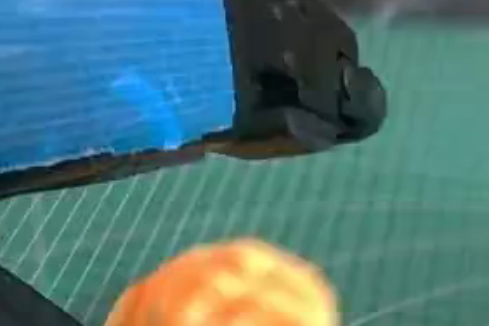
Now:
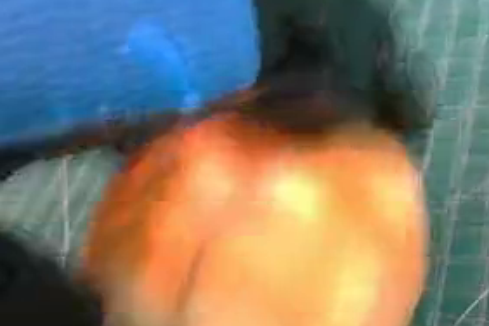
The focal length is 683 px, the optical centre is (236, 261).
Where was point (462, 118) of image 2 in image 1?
[366, 256]
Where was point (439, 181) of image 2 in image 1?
[346, 304]
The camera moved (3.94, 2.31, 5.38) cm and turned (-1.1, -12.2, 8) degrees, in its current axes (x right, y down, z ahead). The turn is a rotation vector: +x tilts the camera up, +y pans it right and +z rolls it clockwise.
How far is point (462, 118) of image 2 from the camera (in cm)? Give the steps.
In image 1: (366, 256)
Lens distortion: small
Corrected for the turn = (366, 256) rotated by (1.1, 12.2, -8) degrees = (522, 212)
Shift in y = 212 - 118 = 94 px
Pixels from centre = 212 - 261 = -49 px
Depth = (focal length * move down - pixels from centre * move ahead) / shift = (683 * 2.31 - (-49) * 5.38) / 94 = (1577.73 - (-263.62)) / 94 = 1841.35 / 94 = 19.6 cm
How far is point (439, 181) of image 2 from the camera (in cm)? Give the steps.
In image 1: (346, 304)
Lens distortion: small
Corrected for the turn = (346, 304) rotated by (1.1, 12.2, -8) degrees = (507, 266)
Shift in y = 266 - 181 = 85 px
Pixels from centre = 266 - 261 = 5 px
Depth = (focal length * move down - pixels from centre * move ahead) / shift = (683 * 2.31 - 5 * 5.38) / 85 = (1577.73 - 26.9) / 85 = 1550.83 / 85 = 18.2 cm
